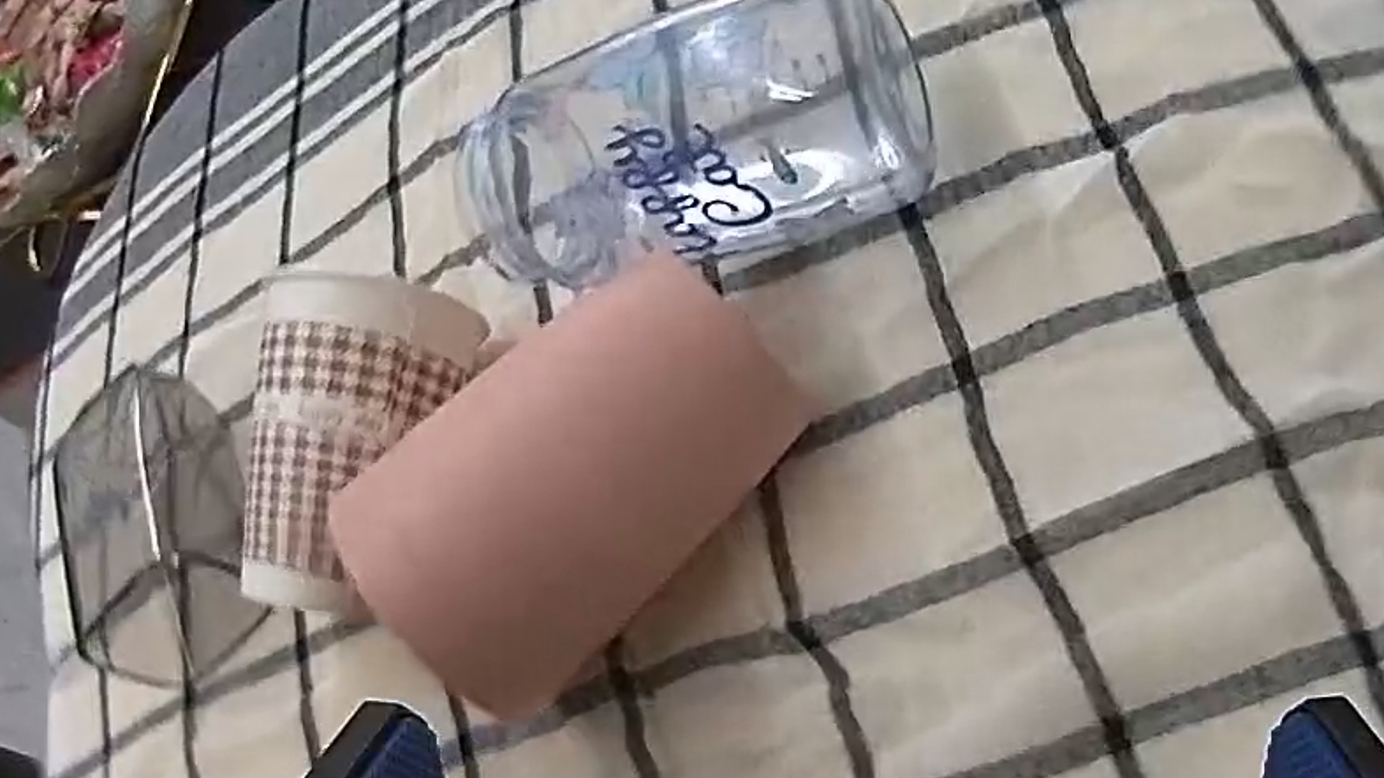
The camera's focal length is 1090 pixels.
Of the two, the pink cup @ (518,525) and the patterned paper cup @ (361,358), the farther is the patterned paper cup.
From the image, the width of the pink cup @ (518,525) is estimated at 6cm.
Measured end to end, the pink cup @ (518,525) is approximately 11cm.
